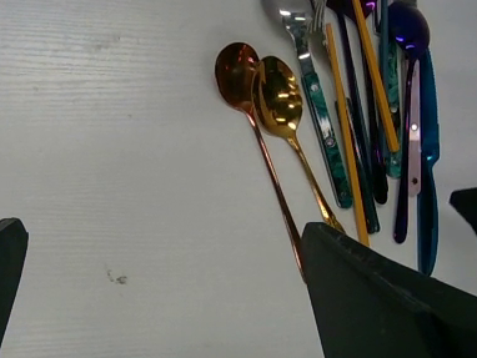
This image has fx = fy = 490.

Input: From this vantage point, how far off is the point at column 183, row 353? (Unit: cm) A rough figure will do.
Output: About 38 centimetres from the camera.
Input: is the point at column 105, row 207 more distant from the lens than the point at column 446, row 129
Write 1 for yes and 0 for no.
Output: 0
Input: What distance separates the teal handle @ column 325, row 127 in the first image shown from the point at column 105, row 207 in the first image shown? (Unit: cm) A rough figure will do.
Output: Close to 19 centimetres.
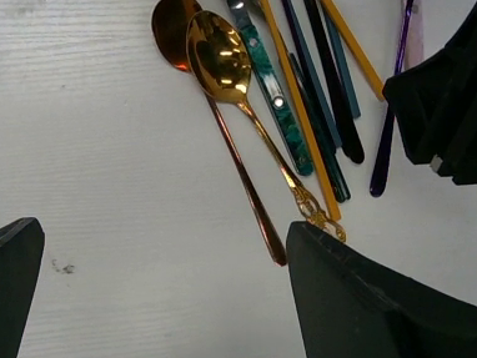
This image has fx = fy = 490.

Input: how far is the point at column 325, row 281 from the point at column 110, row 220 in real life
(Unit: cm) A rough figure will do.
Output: 25 centimetres
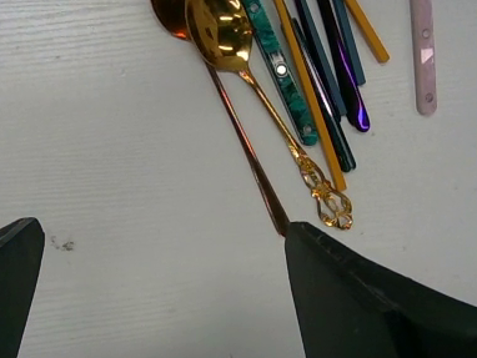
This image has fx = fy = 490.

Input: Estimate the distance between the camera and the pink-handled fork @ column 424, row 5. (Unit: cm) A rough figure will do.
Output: Maybe 36 centimetres.
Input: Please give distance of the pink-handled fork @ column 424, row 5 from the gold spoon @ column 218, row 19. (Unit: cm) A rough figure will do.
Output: They're about 15 centimetres apart.
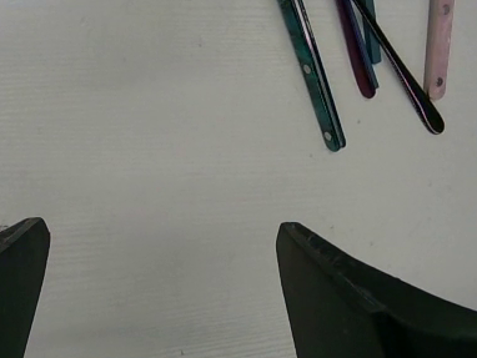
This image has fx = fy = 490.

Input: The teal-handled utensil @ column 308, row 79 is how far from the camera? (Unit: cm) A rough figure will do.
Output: I'd say 31 centimetres.
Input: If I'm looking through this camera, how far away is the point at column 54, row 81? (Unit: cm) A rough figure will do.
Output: It's roughly 26 centimetres from the lens.
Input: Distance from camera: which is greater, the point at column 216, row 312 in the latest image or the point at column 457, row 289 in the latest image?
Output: The point at column 457, row 289 in the latest image is further away.
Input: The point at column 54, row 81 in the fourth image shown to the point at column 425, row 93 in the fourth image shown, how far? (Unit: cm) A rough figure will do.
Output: 24 centimetres or so.
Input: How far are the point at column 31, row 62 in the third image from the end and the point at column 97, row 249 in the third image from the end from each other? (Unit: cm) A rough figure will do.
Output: Looks like 14 centimetres.
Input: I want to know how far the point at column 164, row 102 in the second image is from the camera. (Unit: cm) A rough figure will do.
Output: 34 centimetres, roughly.
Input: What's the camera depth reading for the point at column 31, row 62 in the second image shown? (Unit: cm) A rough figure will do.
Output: Close to 33 centimetres.
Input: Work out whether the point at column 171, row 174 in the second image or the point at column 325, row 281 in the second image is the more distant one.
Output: The point at column 171, row 174 in the second image is deeper.
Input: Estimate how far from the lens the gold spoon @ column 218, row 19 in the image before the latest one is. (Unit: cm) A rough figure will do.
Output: About 31 centimetres from the camera.
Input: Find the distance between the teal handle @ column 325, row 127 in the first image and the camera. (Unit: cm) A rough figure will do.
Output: 41 centimetres or so.
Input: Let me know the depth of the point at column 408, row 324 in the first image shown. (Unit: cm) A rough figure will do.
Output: Roughly 9 centimetres from the viewpoint.
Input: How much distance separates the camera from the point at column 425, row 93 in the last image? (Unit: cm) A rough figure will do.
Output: Estimated at 34 centimetres.
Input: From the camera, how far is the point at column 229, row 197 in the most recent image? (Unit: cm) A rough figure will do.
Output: It's about 31 centimetres away.
